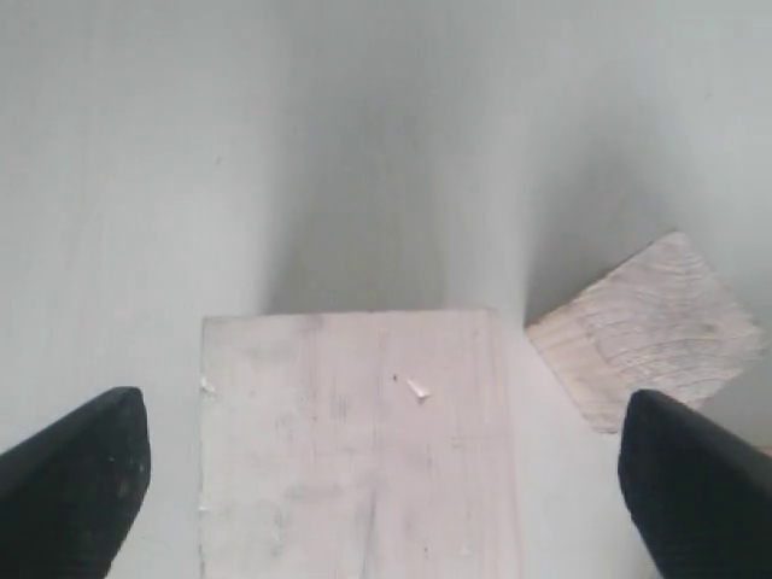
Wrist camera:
**Question:** Could you tell me how far to the left or right the smaller block at (645, 326) is from the fingers?
**Answer:** right: 8.5 centimetres

**Question:** Camera-to-smaller block at (645, 326) range?
**Answer:** 19.2 centimetres

